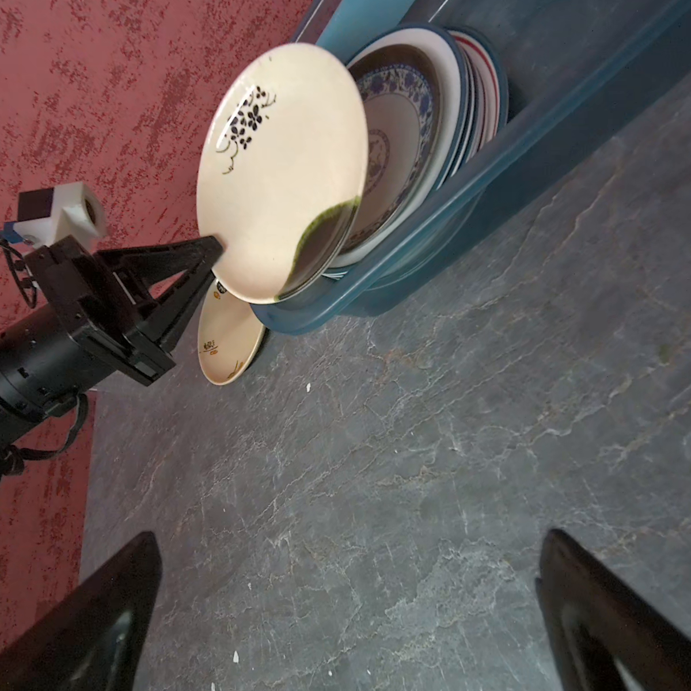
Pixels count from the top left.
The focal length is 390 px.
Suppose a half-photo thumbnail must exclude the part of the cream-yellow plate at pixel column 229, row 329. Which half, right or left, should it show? right
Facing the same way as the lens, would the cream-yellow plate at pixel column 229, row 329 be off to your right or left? left
